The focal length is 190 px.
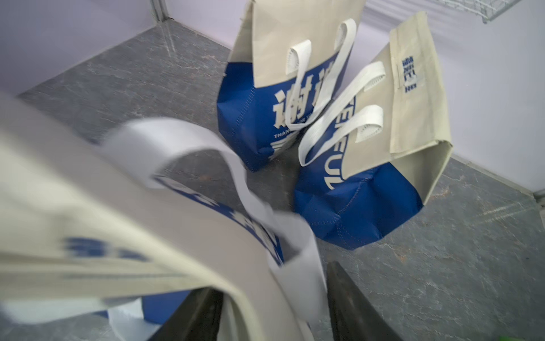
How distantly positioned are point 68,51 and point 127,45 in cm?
12.2

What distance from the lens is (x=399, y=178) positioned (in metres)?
0.196

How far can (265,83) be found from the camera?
219 mm

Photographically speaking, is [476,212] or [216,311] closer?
[216,311]

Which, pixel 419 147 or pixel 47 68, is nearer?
pixel 419 147

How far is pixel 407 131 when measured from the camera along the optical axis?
0.146 m

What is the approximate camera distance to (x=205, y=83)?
48.2cm

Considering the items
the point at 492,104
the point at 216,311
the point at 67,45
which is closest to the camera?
the point at 216,311

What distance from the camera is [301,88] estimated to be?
0.260 metres

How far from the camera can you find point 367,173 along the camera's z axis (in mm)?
222

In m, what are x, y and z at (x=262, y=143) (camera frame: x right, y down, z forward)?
(-0.018, -0.034, 0.302)

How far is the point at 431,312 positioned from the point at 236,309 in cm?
39.0

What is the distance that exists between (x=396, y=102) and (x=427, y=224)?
0.323 metres

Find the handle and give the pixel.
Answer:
(301, 255)

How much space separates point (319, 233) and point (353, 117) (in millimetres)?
200

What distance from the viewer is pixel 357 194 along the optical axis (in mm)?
247

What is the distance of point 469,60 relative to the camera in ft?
1.232

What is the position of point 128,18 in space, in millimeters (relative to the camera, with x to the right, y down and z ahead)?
(-402, -377, 524)
